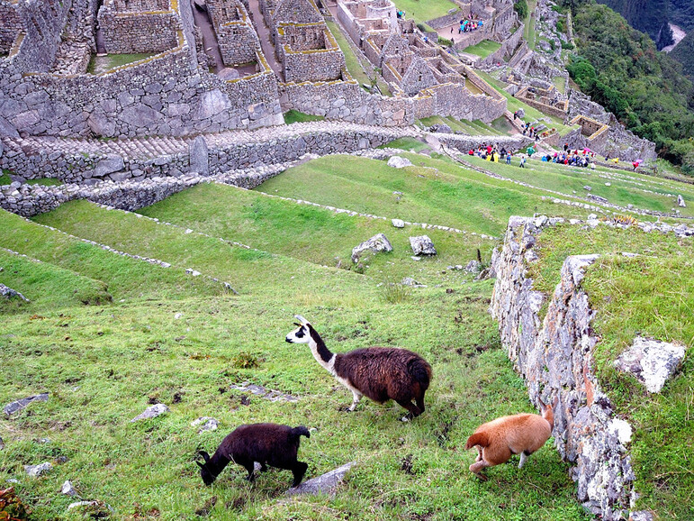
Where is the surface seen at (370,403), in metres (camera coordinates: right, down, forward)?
(0.40, 2.42, 9.40)

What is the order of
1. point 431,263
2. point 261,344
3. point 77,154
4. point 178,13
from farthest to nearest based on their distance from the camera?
point 178,13 > point 77,154 > point 431,263 > point 261,344

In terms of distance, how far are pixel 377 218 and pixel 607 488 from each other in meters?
16.4

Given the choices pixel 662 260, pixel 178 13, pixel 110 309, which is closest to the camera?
pixel 662 260

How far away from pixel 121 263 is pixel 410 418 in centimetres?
1263

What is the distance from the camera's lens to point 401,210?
78.0 feet

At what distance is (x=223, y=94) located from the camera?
27.3 m

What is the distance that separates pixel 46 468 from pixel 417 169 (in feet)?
72.3

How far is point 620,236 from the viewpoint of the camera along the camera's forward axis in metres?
11.2

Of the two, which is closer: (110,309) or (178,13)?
(110,309)

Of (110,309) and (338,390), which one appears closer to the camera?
(338,390)

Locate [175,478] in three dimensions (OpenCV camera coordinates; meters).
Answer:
(-2.34, 2.96, 7.62)

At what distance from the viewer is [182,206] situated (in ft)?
77.5

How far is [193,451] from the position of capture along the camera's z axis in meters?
8.19

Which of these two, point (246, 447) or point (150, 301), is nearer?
point (246, 447)

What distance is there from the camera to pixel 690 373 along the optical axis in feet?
20.8

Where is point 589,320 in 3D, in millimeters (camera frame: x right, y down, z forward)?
(3295, 815, 7453)

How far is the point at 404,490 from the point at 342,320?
6.88 m

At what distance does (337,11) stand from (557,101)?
90.0 ft

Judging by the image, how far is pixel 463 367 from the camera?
1014cm

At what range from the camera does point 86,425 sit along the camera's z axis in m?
8.96

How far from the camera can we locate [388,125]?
3429 cm

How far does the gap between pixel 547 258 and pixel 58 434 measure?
8.83 meters
